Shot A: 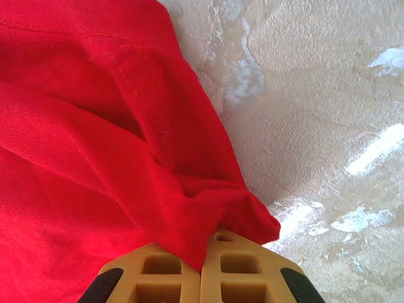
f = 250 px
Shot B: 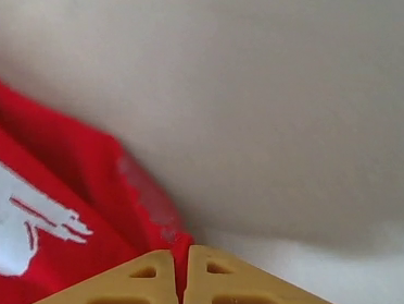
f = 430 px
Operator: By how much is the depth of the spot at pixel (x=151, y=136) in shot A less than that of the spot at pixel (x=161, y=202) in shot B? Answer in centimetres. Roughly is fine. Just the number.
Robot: 2
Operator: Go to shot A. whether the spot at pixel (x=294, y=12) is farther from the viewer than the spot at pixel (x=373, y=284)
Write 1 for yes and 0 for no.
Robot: 0
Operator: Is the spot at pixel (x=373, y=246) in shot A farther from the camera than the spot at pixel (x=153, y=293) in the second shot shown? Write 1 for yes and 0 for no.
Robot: 1
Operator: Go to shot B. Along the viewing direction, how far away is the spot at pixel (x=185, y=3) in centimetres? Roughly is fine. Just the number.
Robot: 9
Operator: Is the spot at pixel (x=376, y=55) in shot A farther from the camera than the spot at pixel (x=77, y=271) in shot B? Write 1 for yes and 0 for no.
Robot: 0
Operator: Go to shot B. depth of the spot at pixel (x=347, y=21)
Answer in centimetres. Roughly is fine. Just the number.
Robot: 8
